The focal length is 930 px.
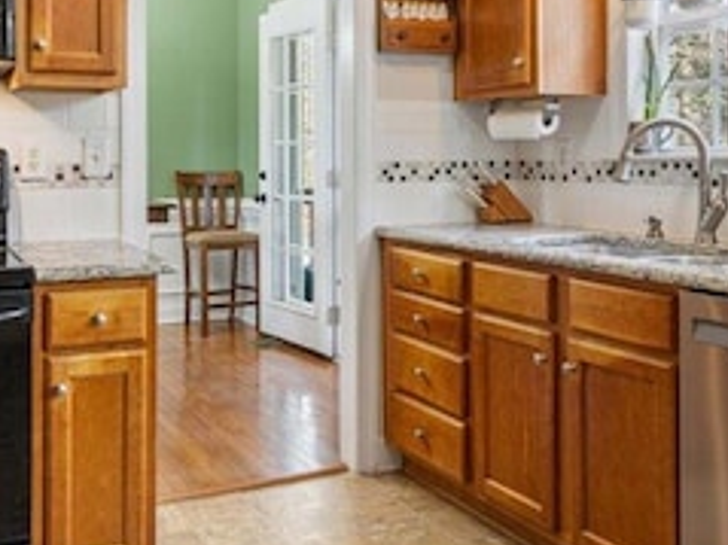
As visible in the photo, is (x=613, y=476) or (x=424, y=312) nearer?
(x=613, y=476)

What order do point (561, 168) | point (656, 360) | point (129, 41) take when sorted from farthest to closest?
point (561, 168) > point (129, 41) > point (656, 360)

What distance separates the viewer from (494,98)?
3446mm

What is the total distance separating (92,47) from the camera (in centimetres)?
263

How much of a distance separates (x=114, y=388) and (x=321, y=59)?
131 inches

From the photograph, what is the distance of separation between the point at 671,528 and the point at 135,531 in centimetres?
137

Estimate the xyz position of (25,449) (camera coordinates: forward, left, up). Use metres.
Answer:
(2.37, 0.85, -0.44)

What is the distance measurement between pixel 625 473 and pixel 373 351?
131cm

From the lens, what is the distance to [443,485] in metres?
3.39

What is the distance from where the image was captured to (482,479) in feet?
10.0

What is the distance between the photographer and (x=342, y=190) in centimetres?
354

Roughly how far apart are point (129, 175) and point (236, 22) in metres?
4.30

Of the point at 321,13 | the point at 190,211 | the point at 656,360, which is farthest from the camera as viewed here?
the point at 190,211

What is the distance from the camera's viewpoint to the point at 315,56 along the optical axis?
5.54m

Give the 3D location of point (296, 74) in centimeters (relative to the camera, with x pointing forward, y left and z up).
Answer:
(591, 44, 130)

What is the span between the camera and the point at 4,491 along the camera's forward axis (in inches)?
92.7

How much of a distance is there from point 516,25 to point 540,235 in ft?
2.44

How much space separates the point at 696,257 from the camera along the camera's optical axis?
8.37ft

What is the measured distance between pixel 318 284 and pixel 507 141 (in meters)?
1.97

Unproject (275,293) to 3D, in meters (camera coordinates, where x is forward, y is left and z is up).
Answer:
(6.07, 0.58, -0.12)

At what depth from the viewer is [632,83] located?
3226 millimetres

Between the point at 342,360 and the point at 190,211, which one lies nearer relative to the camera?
the point at 342,360

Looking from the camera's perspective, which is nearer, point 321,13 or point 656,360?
point 656,360
